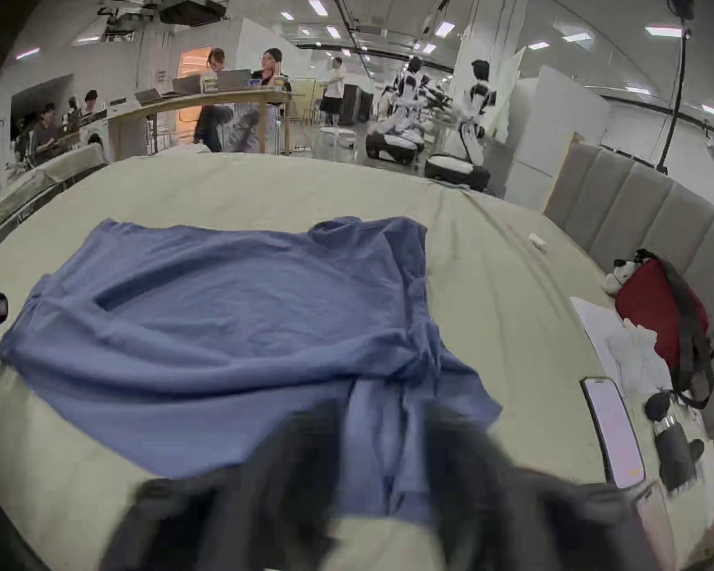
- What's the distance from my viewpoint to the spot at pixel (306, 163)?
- around 77.1cm
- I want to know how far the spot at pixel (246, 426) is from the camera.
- around 16.0cm
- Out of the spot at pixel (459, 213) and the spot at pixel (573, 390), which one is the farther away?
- the spot at pixel (459, 213)
